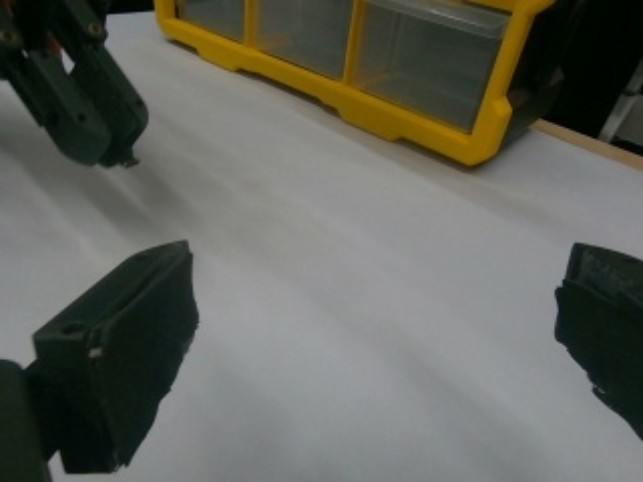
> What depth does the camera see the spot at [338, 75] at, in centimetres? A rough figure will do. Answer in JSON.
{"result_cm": 37}
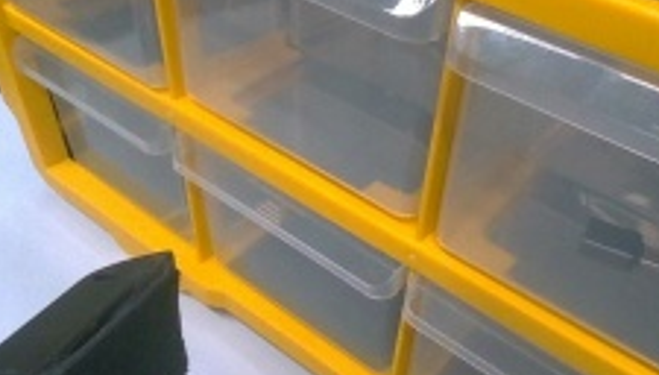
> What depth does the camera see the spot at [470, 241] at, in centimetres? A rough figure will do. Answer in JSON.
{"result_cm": 19}
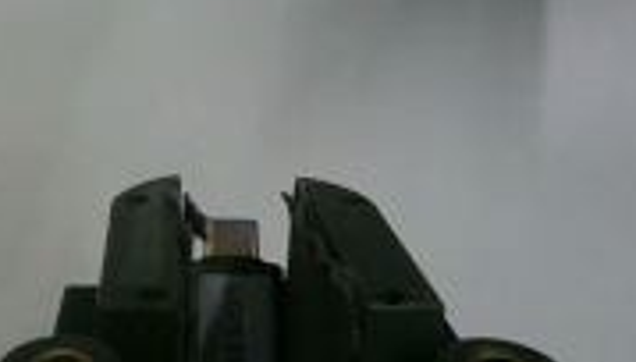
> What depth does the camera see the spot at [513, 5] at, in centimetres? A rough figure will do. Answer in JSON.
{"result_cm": 24}
